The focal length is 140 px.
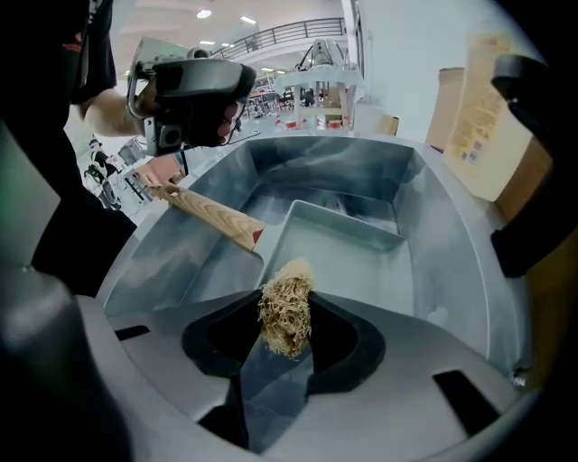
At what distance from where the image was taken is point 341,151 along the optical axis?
23.1cm

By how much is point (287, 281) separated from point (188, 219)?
0.603 ft

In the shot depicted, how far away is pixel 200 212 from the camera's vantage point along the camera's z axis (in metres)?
0.147

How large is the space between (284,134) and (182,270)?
316 mm

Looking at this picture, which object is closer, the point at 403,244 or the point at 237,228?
the point at 237,228

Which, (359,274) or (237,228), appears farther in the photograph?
(359,274)

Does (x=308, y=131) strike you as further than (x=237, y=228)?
Yes

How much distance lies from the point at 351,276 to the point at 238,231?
166 mm

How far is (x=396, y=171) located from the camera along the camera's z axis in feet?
0.714

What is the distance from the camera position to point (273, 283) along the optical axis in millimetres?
95

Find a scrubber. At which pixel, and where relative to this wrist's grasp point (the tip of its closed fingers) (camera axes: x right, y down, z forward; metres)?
(285, 311), offset (0.006, 0.004, -0.023)

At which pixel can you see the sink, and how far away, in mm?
(361, 168), 243 mm

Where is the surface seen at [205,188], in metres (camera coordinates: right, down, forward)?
(-0.136, -0.065, 0.203)

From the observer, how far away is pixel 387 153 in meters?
0.200

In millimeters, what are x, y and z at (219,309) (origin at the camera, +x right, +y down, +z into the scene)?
(-37, 45, 63)

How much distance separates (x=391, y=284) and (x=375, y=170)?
0.214m

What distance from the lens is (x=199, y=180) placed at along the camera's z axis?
0.189 meters

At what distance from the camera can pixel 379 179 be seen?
24.5cm

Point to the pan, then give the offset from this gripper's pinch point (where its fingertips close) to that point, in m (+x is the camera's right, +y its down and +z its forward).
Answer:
(349, 258), offset (0.101, -0.005, 0.087)

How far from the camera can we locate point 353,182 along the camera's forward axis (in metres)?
0.276
